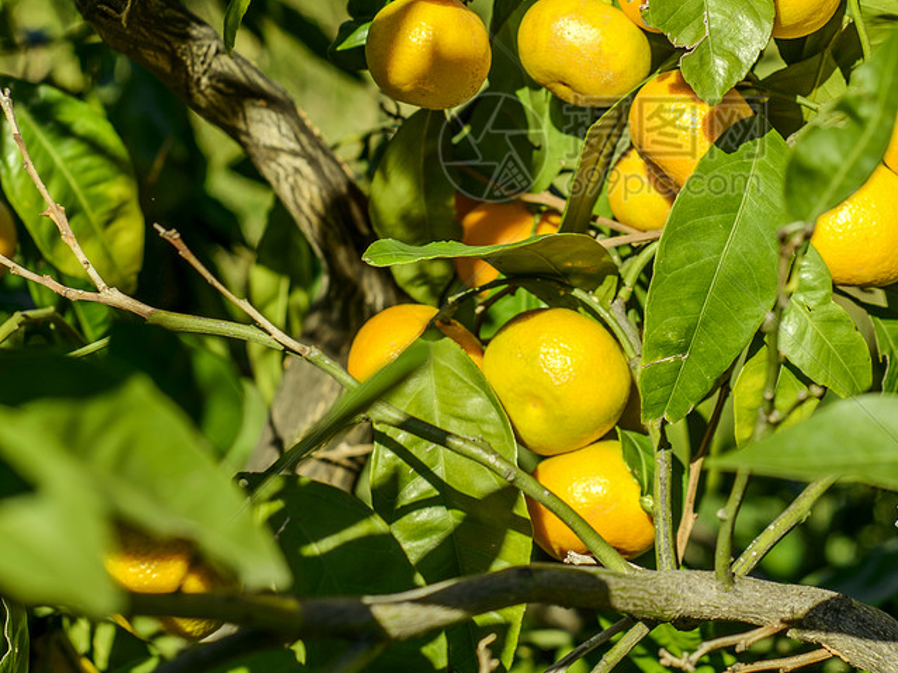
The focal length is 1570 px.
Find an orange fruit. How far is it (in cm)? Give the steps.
Position in the image: (558, 378)
Endpoints: (515, 319), (600, 437)
Span in pixels = √((600 - 515)² + (437 - 319)²) = 145 px
Actual span ≈ 5.5 cm
Depth = focal length × actual span / span in pixels = 1570 × 5.5 / 145 = 59.6 cm
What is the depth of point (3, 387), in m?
0.417
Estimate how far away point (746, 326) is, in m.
0.540
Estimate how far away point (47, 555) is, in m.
0.304
